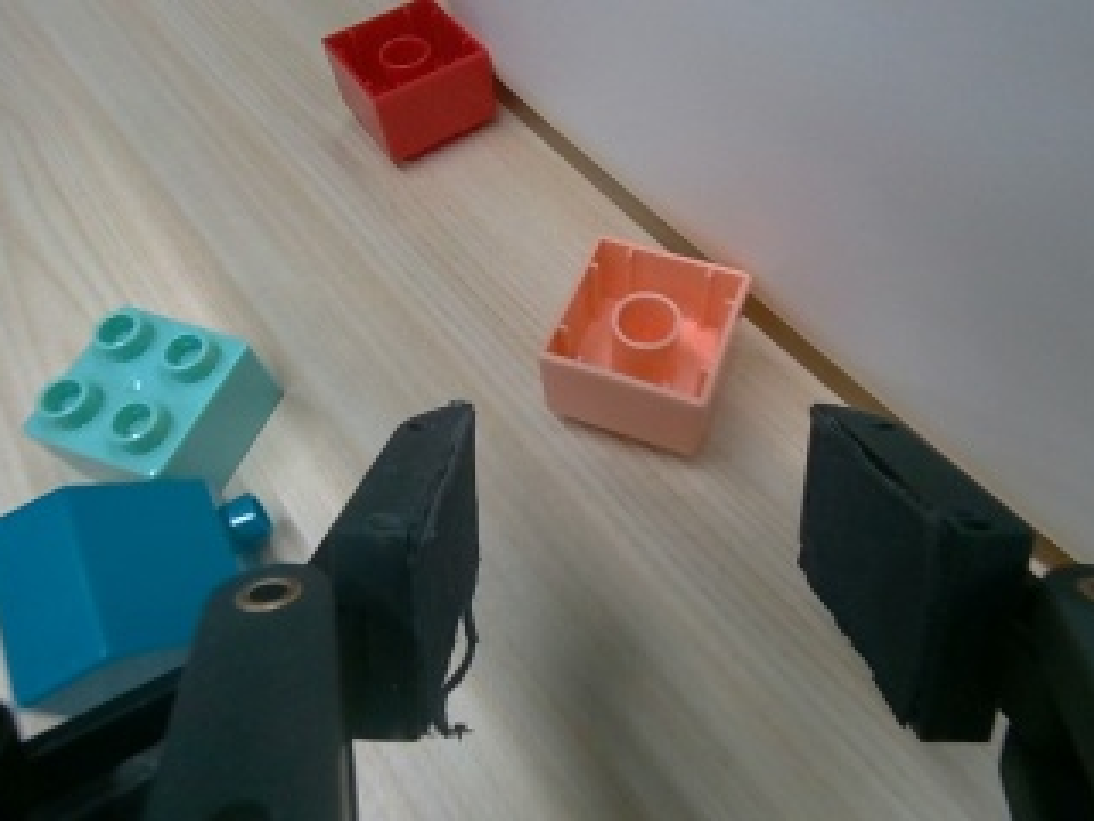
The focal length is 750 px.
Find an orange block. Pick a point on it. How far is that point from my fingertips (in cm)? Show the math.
Where the fingertips would meet: at (634, 453), depth ≈ 11.2 cm
Orange block: at (630, 364), depth ≈ 13.9 cm
Forward = object depth - fingertip depth = 13.9 - 11.2 = 2.7 cm
Right of the fingertips ≈ 0.1 cm
Down from the fingertips ≈ -1.5 cm
Total distance = √(forward² + right² + down²) = √(2.7² + 0.1² + (-1.5)²) = 3.1 cm
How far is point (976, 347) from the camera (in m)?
0.112
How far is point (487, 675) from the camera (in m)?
0.129
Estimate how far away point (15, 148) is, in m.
0.207
